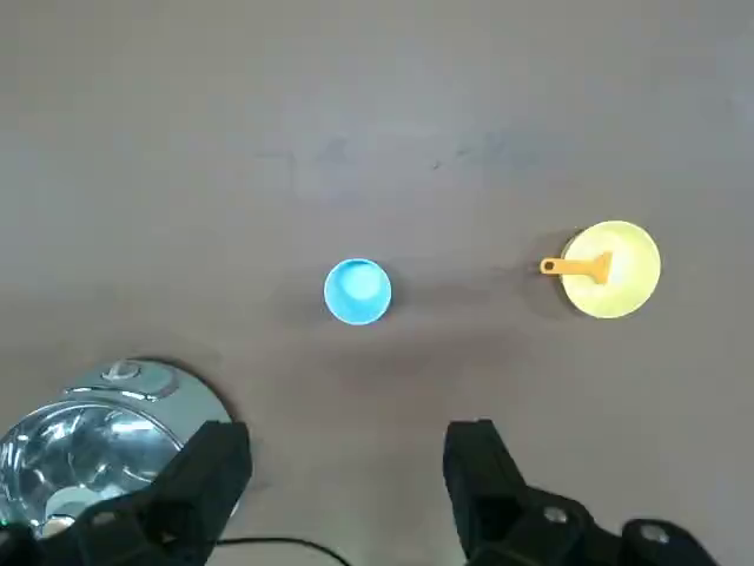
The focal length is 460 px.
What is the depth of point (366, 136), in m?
0.567
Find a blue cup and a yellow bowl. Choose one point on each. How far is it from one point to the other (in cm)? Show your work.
Blue cup: at (357, 285), depth ≈ 59.6 cm
Yellow bowl: at (634, 268), depth ≈ 57.9 cm
Difference in the image plane ≈ 35.5 cm
Depth difference = 59.6 - 57.9 = 1.7 cm
Straight-line distance = √(difference in the image plane² + depth difference²) = √(35.5² + 1.7²) = 35.5 cm
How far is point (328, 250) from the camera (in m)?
0.594
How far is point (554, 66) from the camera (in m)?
0.550
